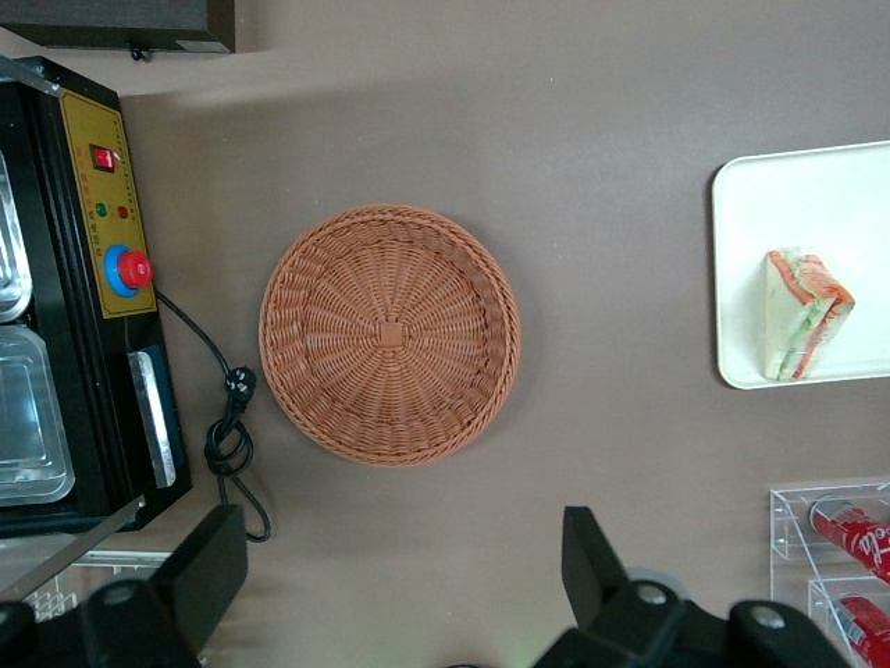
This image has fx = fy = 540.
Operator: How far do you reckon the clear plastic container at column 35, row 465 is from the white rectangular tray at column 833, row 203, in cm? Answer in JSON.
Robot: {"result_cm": 93.3}
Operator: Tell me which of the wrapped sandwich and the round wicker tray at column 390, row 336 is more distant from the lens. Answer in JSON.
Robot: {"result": "round wicker tray"}
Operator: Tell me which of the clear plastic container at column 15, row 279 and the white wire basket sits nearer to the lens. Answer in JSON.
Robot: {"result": "clear plastic container"}
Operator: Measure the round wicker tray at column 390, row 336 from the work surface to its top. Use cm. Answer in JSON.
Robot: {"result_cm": 5.8}
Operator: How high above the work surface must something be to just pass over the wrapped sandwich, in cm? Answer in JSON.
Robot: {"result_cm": 11.1}
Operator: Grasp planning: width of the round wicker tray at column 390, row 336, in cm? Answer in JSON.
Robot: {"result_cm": 28.9}
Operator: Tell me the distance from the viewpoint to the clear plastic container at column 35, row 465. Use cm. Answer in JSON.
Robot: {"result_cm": 58.7}
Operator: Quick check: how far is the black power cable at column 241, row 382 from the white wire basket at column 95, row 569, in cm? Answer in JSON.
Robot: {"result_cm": 34.9}
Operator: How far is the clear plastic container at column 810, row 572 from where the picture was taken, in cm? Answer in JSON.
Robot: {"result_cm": 67.1}
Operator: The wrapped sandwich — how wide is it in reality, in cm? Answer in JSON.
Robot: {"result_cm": 8.7}
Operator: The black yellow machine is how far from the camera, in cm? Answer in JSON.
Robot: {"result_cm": 54.4}
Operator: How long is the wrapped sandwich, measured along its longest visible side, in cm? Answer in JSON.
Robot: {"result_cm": 13.2}
